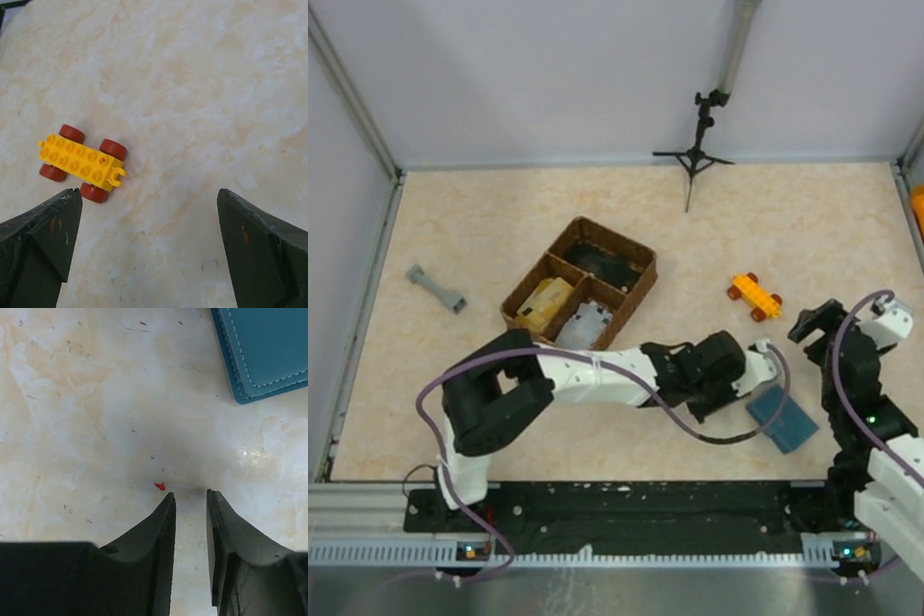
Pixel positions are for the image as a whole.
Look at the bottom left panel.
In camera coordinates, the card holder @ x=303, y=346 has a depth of 10.9 cm.
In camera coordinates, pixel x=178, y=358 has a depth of 14.0 cm.
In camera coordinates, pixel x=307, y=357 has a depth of 11.0 cm.
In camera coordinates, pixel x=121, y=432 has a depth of 15.5 cm.
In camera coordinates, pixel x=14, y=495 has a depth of 17.4 cm.
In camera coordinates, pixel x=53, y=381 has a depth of 15.4 cm.
